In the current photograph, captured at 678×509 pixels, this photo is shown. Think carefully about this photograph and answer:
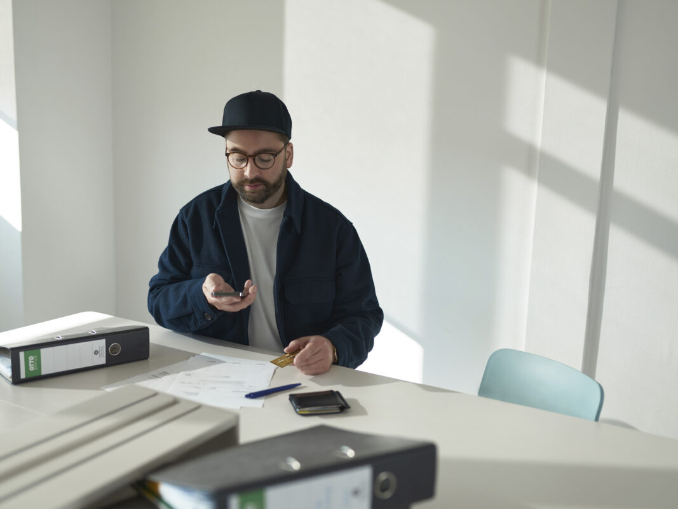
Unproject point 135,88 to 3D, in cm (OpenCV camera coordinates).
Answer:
(-138, -113, 399)

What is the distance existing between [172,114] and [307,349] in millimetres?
2646

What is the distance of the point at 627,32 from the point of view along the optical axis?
2659 millimetres

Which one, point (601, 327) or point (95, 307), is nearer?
point (601, 327)

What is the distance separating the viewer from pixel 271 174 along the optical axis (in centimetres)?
211

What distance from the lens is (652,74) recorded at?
8.66ft

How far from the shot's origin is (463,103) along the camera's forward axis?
119 inches

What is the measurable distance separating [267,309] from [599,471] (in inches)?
50.7

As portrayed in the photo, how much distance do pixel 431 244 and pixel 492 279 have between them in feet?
1.25

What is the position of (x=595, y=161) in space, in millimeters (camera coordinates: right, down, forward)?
(1209, -437, 2738)

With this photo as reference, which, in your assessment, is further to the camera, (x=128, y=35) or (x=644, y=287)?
(x=128, y=35)

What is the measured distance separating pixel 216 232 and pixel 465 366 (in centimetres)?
167

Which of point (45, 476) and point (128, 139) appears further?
point (128, 139)

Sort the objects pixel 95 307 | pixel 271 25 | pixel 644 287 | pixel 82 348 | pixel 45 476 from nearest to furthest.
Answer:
pixel 45 476 → pixel 82 348 → pixel 644 287 → pixel 271 25 → pixel 95 307

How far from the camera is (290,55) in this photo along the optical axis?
3.44 m

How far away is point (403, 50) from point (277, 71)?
0.79 m

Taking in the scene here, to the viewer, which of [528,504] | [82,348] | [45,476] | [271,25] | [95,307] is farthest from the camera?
[95,307]

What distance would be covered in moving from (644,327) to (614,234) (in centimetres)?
47

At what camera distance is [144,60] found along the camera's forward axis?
392 centimetres

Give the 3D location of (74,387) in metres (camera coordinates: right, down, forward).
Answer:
(-0.72, 0.36, 1.60)

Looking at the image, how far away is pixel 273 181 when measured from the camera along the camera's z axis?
2.13m

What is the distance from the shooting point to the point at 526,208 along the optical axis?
116 inches

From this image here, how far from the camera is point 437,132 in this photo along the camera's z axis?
10.2 feet
